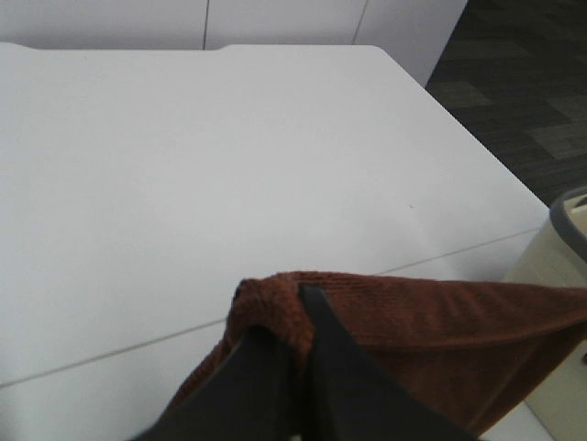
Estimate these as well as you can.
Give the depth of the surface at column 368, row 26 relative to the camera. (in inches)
45.9 inches
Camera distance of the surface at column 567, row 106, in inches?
120.2 inches
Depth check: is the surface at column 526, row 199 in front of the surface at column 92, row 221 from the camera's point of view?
no
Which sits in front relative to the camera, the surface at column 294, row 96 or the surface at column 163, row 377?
the surface at column 163, row 377
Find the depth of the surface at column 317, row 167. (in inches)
29.3 inches
